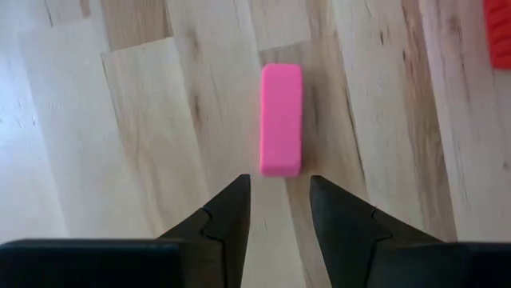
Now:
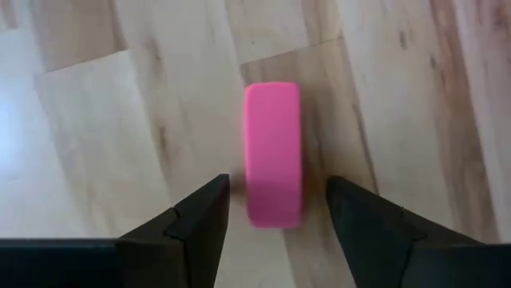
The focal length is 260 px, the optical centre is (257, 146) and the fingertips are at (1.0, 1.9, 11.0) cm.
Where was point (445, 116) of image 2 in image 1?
[412, 97]
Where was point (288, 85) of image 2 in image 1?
[294, 68]
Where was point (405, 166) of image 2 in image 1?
[381, 134]
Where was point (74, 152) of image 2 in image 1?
[128, 115]
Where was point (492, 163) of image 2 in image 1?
[446, 136]
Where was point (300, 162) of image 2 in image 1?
[301, 126]
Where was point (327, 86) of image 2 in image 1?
[324, 70]
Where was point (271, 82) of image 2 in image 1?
[281, 64]
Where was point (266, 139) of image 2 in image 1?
[276, 108]
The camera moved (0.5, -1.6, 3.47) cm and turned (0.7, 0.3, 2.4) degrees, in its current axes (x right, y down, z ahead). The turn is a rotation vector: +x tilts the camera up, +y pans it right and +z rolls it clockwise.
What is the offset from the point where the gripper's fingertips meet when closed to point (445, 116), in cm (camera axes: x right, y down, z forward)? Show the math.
Match in image 1: (412, 97)
Lens distortion: small
With the camera's turn undone = (412, 97) rotated by (-0.7, -0.3, -2.4) degrees = (408, 94)
Disparity in x = 408 − 445 = -37 px
Pixels from centre = 408 − 257 = 151 px
Depth = (focal length × move right − pixels from centre × move ahead) ÷ disparity = (260 × 0.5 − 151 × 3.47) ÷ (-37) = (130 − 523.97) ÷ (-37) = -393.97 ÷ (-37) = 10.6 cm
Right of the camera = (x − centre x) × depth ÷ focal length = (445 − 257) × 10.6 ÷ 260 = 7.7 cm
Down from the camera = (y − centre y) × depth ÷ focal length = (116 − 146) × 10.6 ÷ 260 = -1.2 cm
Offset = (right, down, depth) − fingertips = (7.7, -1.2, 10.6) − (1.0, 1.9, 11.0) = (6.7, -3.1, -0.4) cm
Is that point where the fingertips would close? no
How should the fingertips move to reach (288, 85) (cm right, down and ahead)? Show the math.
Match in image 1: (294, 68)
Lens distortion: small
With the camera's turn undone = (294, 68) rotated by (-0.7, -0.3, -2.4) degrees = (289, 70)
Disparity in y = 70 − 85 = -15 px
Pixels from centre = 70 − 146 = -76 px
Depth = (focal length × move down − pixels from centre × move ahead) ÷ disparity = (260 × (-1.6) − (-76) × 3.47) ÷ (-15) = (-416 − (-263.72)) ÷ (-15) = -152.28 ÷ (-15) = 10.2 cm
Right of the camera = (x − centre x) × depth ÷ focal length = (288 − 257) × 10.2 ÷ 260 = 1.2 cm
Down from the camera = (y − centre y) × depth ÷ focal length = (85 − 146) × 10.2 ÷ 260 = -2.4 cm
Offset = (right, down, depth) − fingertips = (1.2, -2.4, 10.2) − (1.0, 1.9, 11.0) = (0.2, -4.3, -0.8) cm
Is that point where the fingertips would close? no
